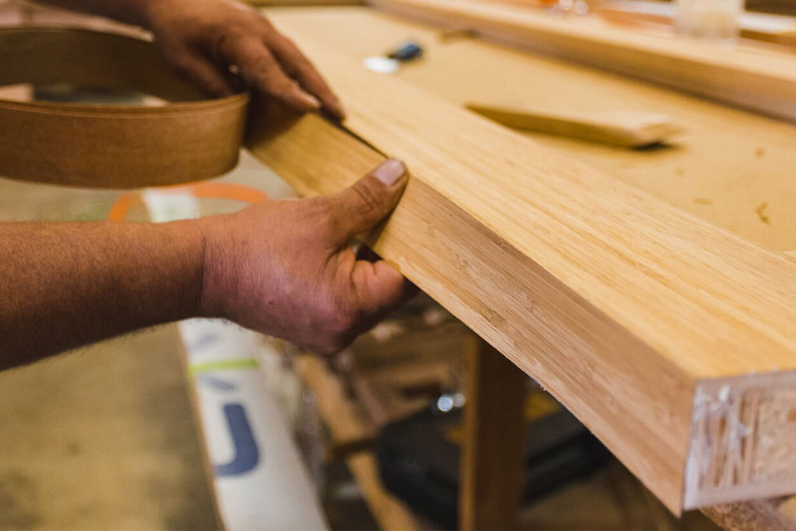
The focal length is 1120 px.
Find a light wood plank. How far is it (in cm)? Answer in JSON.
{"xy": [585, 124], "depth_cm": 110.0}
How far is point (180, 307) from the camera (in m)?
1.003
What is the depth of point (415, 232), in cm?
94.9
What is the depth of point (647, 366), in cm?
69.5
